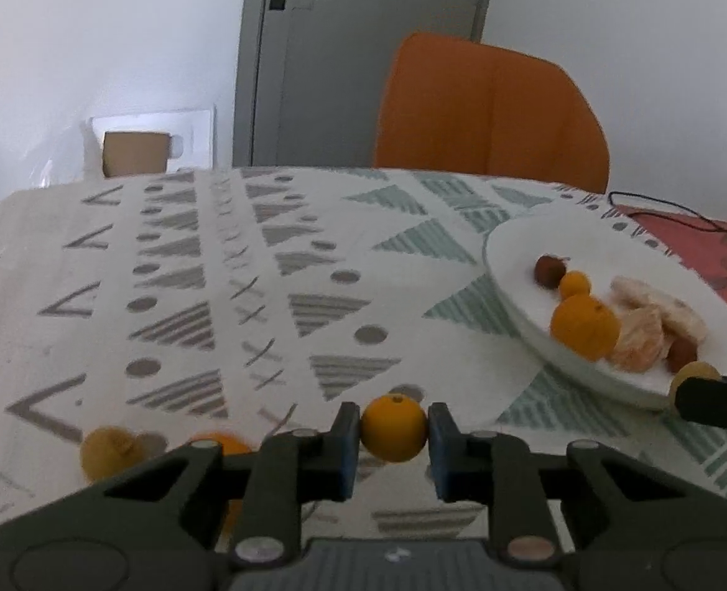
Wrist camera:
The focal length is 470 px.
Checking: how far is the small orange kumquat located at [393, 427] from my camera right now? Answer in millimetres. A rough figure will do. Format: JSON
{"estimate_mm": 134}
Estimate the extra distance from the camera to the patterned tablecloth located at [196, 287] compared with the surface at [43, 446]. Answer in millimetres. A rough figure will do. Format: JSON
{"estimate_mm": 108}
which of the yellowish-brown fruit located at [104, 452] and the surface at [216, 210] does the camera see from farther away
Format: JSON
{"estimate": "surface at [216, 210]"}
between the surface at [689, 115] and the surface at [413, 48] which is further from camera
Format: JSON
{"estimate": "surface at [689, 115]"}
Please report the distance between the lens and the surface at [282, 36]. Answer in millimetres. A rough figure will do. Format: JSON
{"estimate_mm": 1382}
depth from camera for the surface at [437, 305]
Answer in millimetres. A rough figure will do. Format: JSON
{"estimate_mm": 288}
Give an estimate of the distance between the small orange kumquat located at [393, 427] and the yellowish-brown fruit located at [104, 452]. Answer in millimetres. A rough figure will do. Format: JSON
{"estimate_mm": 113}
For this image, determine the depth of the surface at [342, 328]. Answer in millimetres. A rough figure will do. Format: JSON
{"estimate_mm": 264}
